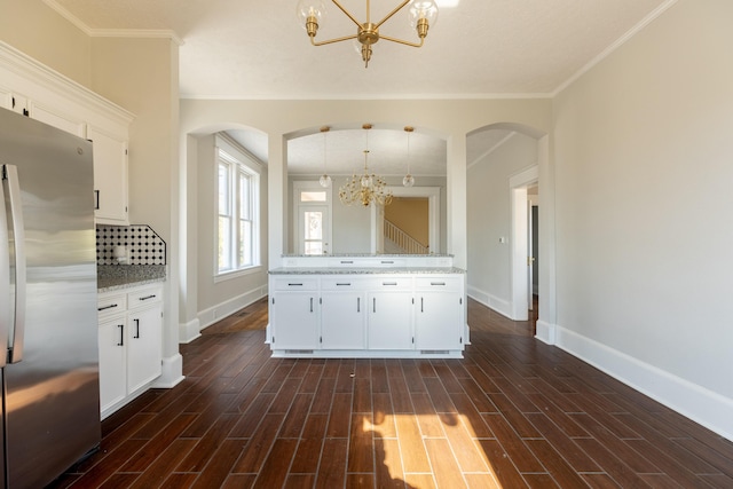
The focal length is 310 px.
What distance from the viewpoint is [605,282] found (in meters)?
3.07

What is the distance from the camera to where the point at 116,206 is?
2.57 m

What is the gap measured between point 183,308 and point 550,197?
4.79 meters

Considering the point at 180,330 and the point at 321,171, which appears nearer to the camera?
the point at 180,330

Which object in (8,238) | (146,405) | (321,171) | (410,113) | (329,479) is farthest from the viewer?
(321,171)

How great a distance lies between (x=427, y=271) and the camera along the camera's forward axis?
11.0 feet

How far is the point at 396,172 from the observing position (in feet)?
25.6

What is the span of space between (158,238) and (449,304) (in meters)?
2.89

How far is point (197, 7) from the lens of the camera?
2.45m

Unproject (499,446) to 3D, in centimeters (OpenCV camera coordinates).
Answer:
(83, 125, 193)

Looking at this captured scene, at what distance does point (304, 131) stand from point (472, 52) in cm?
206

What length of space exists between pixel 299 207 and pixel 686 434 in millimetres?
7477

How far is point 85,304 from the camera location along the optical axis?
1.75 metres

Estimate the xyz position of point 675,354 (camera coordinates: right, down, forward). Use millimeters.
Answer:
(2358, 840, 2377)

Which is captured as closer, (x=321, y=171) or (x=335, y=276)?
(x=335, y=276)

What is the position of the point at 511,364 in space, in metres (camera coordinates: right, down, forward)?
(1.50, 1.25, 3.23)

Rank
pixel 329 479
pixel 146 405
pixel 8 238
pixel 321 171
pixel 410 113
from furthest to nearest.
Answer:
pixel 321 171, pixel 410 113, pixel 146 405, pixel 329 479, pixel 8 238

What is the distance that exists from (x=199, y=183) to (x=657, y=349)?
5.33 m

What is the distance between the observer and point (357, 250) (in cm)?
810

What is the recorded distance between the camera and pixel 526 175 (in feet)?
15.3

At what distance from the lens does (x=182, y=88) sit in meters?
3.63

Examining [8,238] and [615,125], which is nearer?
[8,238]

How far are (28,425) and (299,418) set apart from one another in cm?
141
